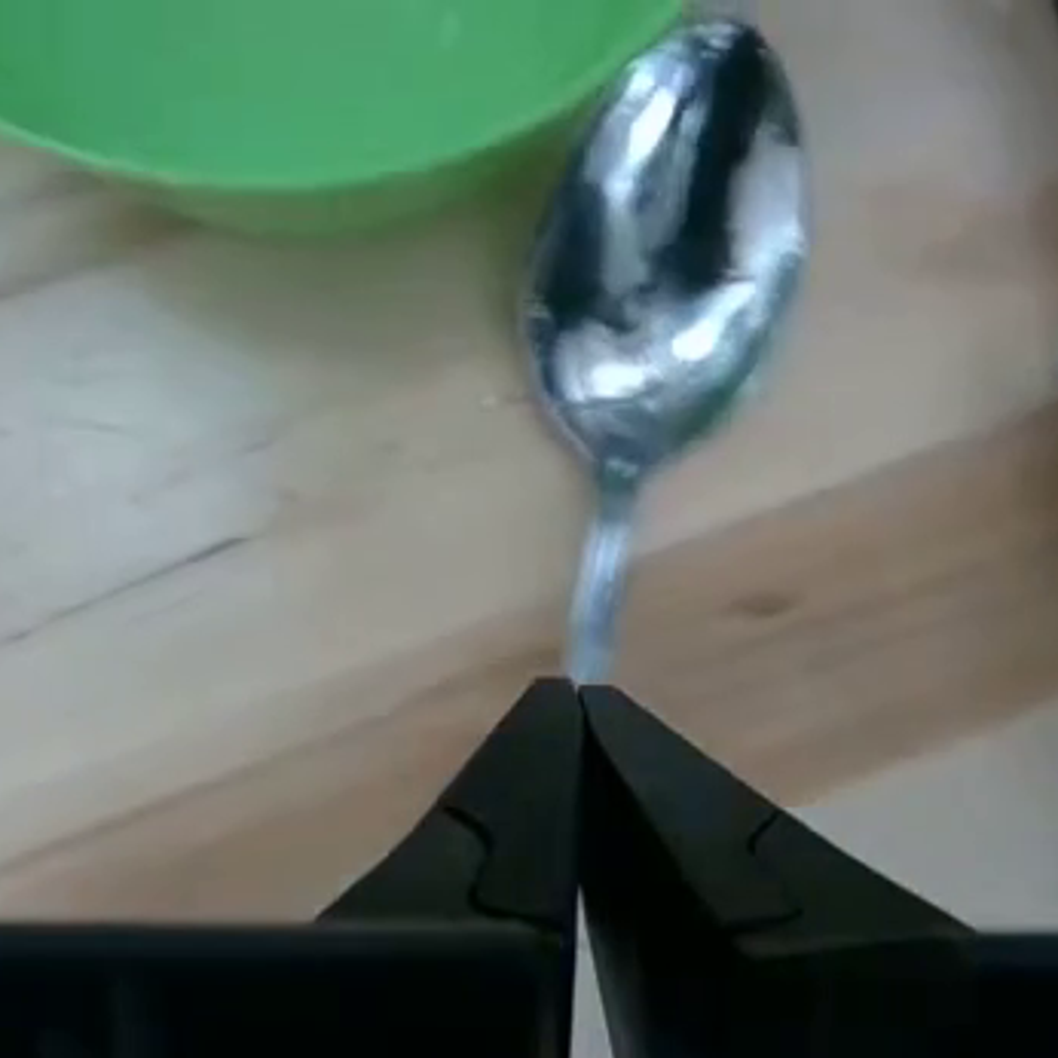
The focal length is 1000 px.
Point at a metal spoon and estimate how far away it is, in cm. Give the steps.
Location: (674, 233)
Edges: (530, 292), (741, 390)
Size in pixels = √((741 − 530)² + (390 − 292)²) = 233 px
Real size ≈ 3.3 cm
Distance from the camera = focal length × real size / size in pixels = 1000 × 3.3 / 233 = 14.2 cm
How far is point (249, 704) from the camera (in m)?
0.144
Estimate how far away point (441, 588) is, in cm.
14.7
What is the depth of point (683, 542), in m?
0.151
